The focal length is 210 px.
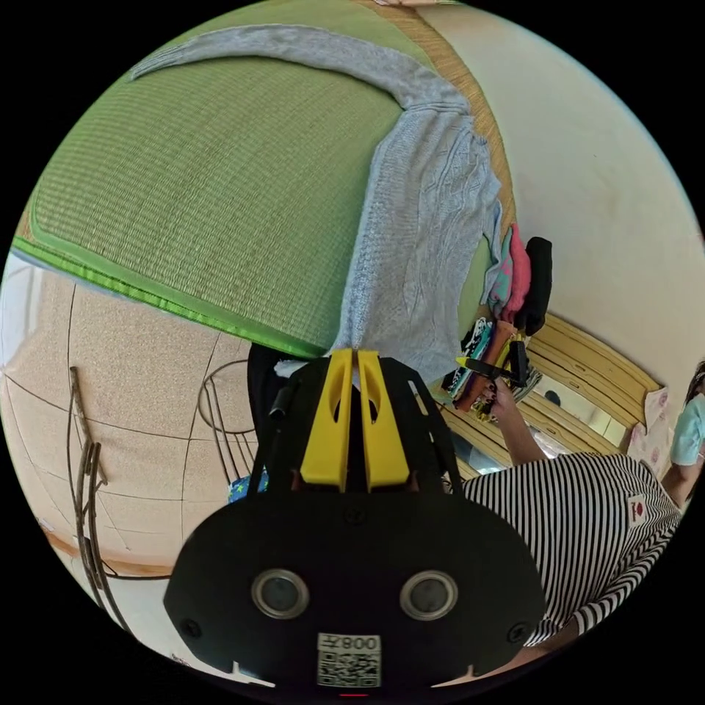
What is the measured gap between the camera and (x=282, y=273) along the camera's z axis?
213 mm

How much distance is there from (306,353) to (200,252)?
0.18m

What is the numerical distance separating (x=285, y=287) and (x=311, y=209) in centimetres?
9.7

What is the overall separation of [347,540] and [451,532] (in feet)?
0.09

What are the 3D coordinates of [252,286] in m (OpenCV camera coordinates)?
(-0.110, -0.078, 0.196)

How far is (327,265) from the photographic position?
0.815 ft

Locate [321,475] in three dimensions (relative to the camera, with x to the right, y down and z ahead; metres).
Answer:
(-0.011, 0.038, 0.062)

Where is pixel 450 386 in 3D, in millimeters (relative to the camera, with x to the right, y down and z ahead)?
(409, 115, 825)

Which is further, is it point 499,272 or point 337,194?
point 499,272

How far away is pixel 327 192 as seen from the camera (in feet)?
0.65

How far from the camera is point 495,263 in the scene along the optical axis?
25.22 inches

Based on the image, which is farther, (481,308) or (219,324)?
(481,308)

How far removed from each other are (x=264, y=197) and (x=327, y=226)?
0.283 feet

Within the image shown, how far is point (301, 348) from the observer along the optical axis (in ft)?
0.87

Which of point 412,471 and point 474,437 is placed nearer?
point 412,471

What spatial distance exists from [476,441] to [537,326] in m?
1.11

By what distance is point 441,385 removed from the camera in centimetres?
83.0

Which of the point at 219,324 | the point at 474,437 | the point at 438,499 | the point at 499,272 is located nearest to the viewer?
the point at 438,499

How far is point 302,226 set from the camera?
0.20 metres

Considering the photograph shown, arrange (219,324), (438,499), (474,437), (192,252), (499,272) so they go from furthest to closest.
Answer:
(474,437)
(499,272)
(219,324)
(192,252)
(438,499)

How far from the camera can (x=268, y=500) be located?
0.162 ft

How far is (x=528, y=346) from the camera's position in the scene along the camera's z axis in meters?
1.23

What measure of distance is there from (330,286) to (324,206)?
103 mm
